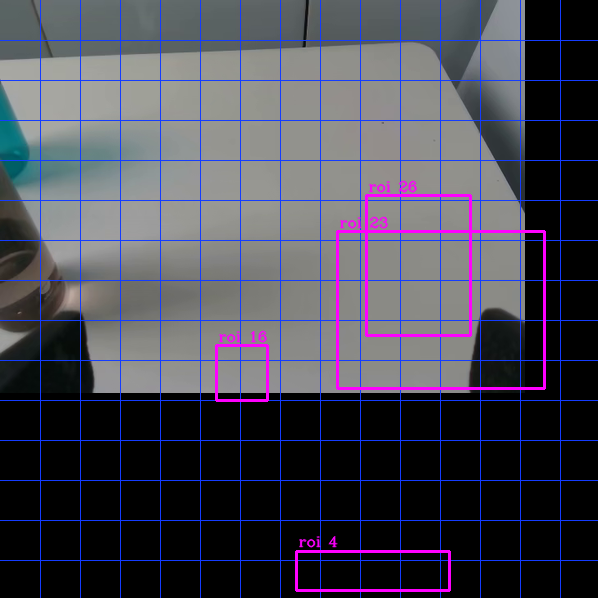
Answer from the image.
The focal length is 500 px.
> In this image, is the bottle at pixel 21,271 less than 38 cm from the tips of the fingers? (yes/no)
yes
